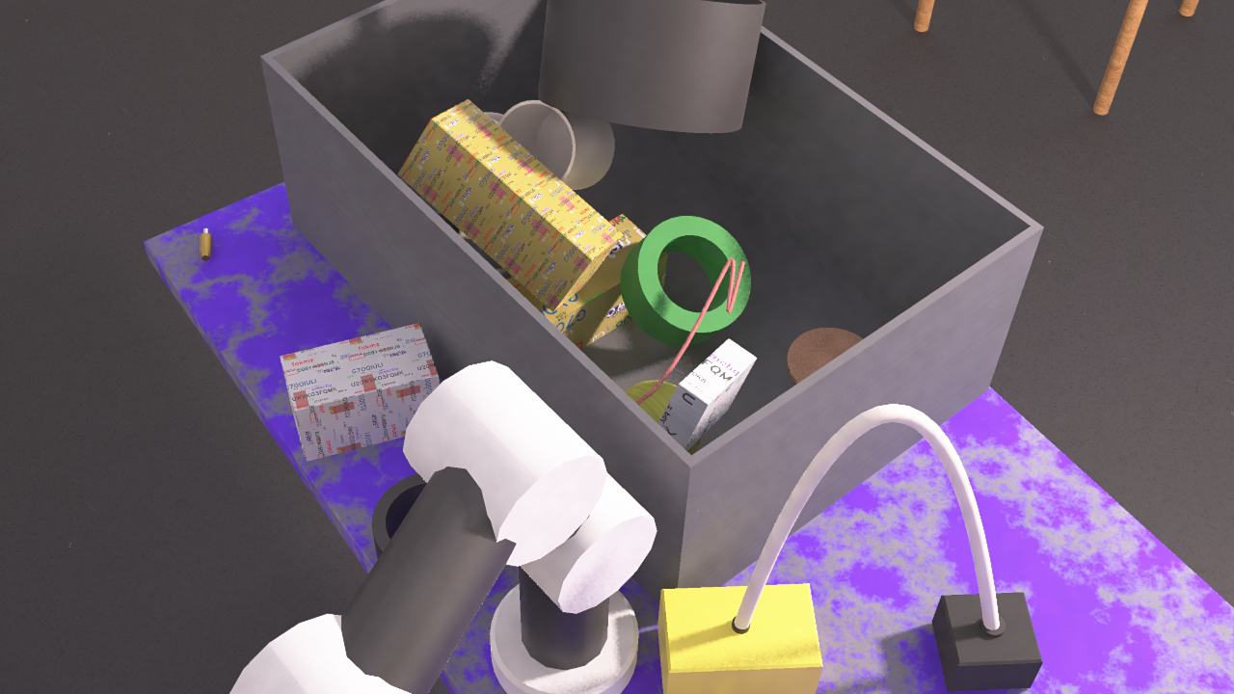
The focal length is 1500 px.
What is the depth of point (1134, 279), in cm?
246.9
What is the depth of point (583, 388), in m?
1.18
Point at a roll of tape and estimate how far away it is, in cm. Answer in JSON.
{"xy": [653, 299], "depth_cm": 137.2}
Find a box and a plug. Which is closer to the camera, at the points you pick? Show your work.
Box: pixel (359, 389), depth ≈ 131.6 cm
Plug: pixel (205, 245), depth ≈ 151.4 cm
Comparison: 131.6 < 151.4
Answer: box
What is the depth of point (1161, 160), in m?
2.66
